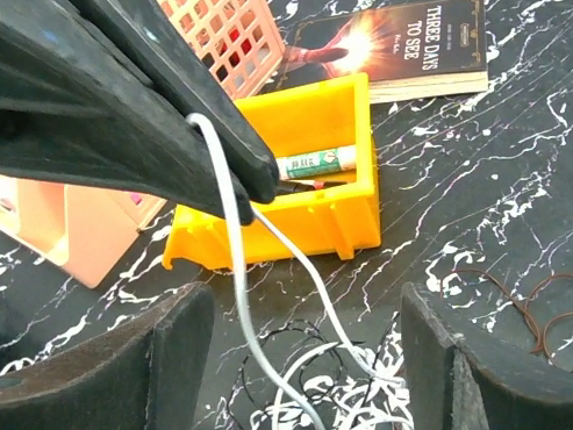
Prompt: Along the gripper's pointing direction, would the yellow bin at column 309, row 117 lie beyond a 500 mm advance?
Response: nope

